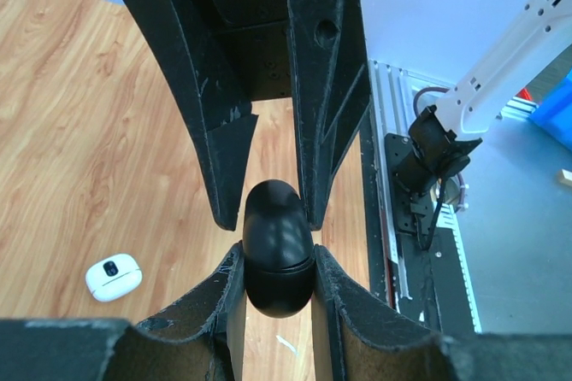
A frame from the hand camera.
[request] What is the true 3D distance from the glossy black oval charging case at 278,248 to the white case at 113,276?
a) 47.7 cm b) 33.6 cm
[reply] b)
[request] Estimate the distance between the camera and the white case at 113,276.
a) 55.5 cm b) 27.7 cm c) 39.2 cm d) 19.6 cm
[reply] c)
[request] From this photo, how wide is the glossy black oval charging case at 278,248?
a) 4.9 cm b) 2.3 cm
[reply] b)
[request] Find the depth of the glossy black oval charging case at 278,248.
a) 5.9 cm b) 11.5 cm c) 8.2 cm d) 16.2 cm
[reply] b)
